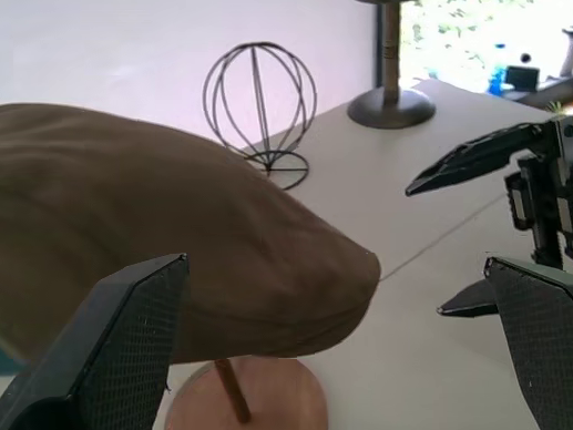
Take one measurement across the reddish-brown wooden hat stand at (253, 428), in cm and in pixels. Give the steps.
Actual size ≈ 13.6 cm
Edge pixels: (165, 428), (327, 428)
Apparent size = 327 − 165 = 162 px
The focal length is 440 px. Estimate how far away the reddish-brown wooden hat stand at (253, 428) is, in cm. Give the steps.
Distance = focal length × actual size / apparent size = 440 × 13.6 / 162 = 36.9 cm
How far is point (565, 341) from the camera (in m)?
0.08
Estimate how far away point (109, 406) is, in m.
0.07
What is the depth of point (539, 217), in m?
0.24
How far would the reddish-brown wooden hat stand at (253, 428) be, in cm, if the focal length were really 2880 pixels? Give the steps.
Distance = focal length × actual size / apparent size = 2880 × 13.6 / 162 = 241.8 cm
